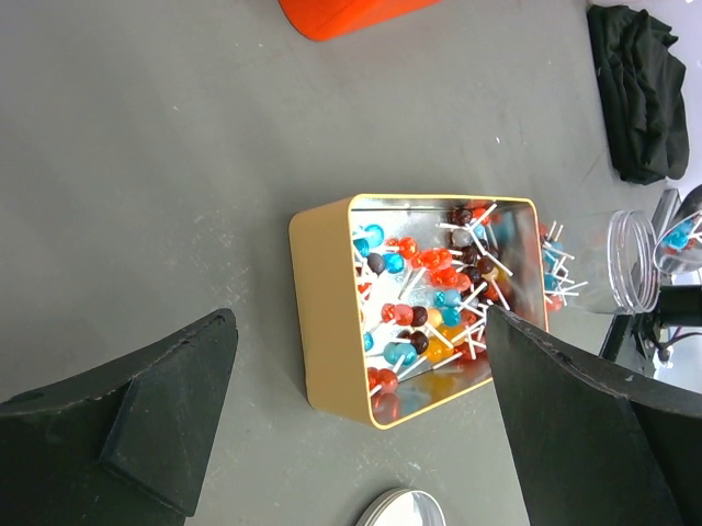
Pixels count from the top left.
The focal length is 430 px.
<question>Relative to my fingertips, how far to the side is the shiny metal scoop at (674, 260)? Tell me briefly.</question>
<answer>Something like 265 mm right.</answer>
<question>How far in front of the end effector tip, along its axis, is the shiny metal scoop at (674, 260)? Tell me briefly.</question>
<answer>The shiny metal scoop at (674, 260): 153 mm.</answer>
